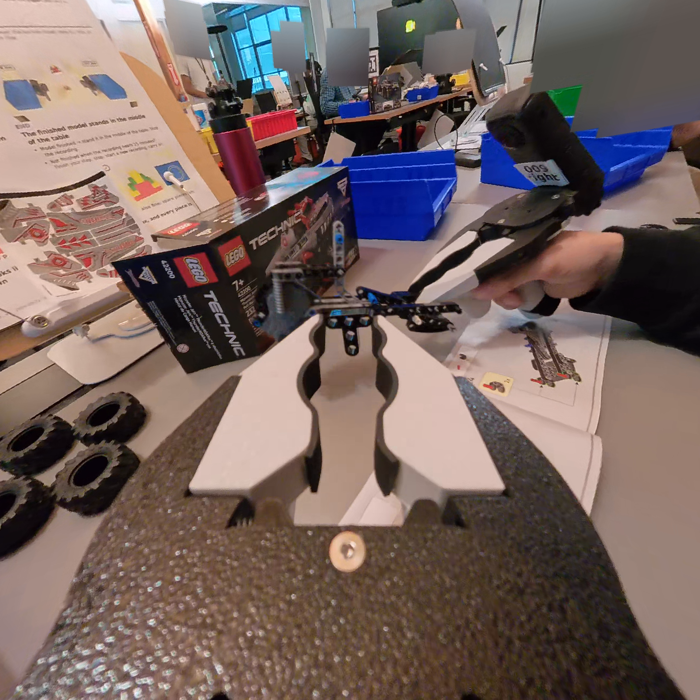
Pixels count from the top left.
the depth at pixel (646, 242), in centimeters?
Estimated at 25.1 cm.
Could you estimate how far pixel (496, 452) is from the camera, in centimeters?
Estimated at 7.2 cm.
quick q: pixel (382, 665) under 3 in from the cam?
Yep
